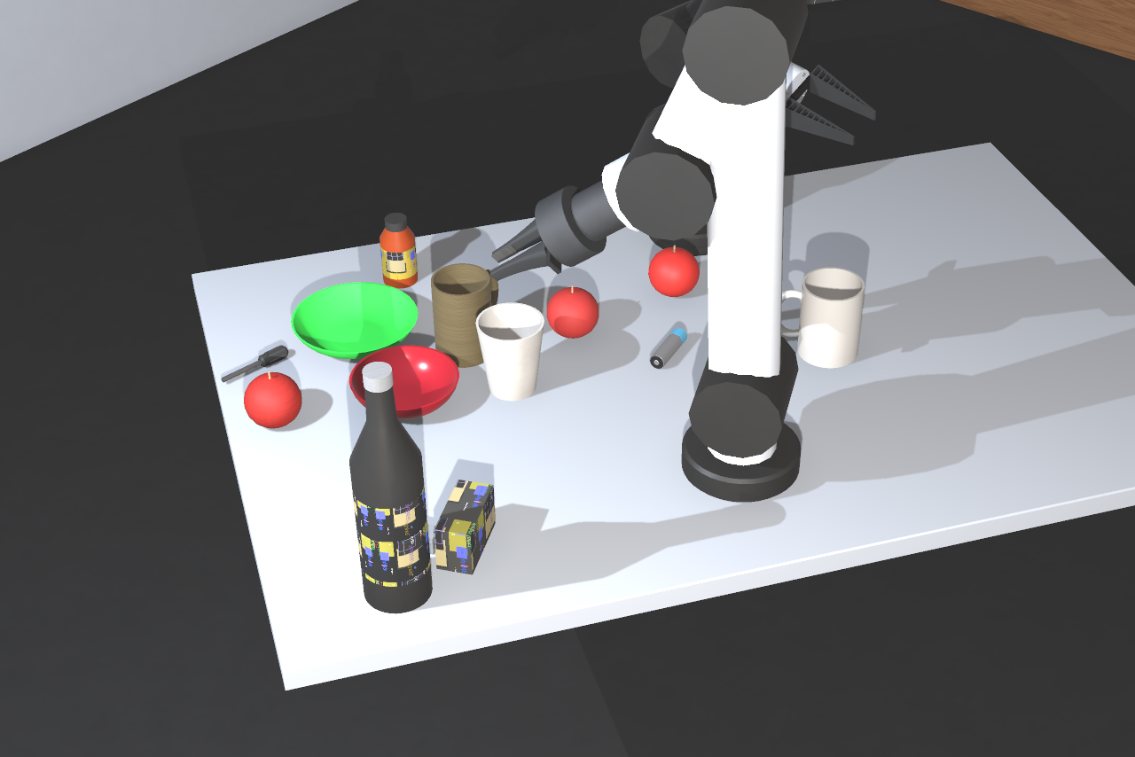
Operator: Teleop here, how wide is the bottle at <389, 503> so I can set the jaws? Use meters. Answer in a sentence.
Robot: The true width of the bottle at <389, 503> is 0.07 metres.
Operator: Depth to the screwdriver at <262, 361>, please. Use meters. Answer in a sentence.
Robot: The screwdriver at <262, 361> sits 2.31 metres from the camera.
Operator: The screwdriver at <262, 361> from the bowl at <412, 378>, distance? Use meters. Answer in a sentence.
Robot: A straight line from the screwdriver at <262, 361> to the bowl at <412, 378> would be 0.20 metres long.
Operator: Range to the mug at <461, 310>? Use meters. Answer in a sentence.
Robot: The mug at <461, 310> has a depth from the camera of 2.26 metres.
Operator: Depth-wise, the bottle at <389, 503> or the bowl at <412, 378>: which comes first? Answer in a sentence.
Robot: The nearer to the camera, of the bottle at <389, 503> and the bowl at <412, 378>, is the bottle.
